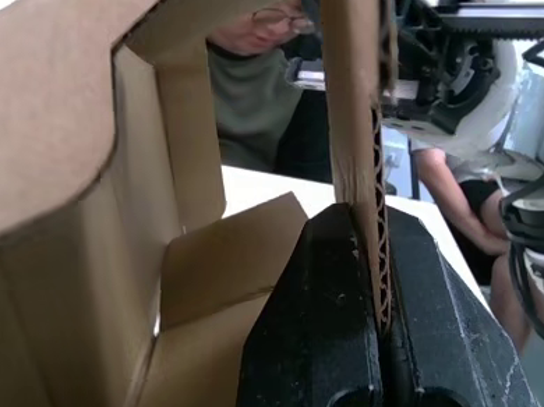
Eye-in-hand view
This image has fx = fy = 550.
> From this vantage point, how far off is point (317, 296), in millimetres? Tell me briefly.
Point (317, 296) has a depth from the camera of 69 millimetres.
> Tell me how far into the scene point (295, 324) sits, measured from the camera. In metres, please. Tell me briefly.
The distance between the lens and point (295, 324) is 0.07 metres.
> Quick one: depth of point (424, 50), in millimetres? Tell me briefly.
In camera coordinates, point (424, 50) has a depth of 202 millimetres.
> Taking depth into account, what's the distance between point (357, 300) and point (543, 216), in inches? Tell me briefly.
distance from point (357, 300) to point (543, 216) is roughly 12 inches
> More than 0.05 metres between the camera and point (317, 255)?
Yes.
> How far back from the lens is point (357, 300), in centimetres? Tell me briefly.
From where the picture was taken, point (357, 300) is about 7 centimetres away.
